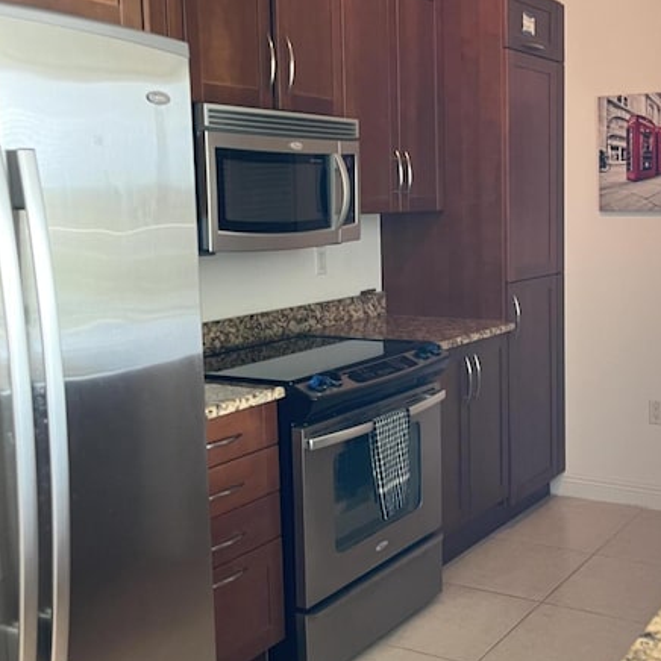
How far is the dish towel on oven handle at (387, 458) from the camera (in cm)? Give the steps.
Endpoints: (389, 412), (391, 520)
Physical size ≈ 34.1 cm
Apparent size = √((391 − 389)² + (520 − 412)²) = 108 px
Focal length ≈ 950 px
Distance = focal length × physical size / apparent size = 950 × 34.1 / 108 = 300.0 cm
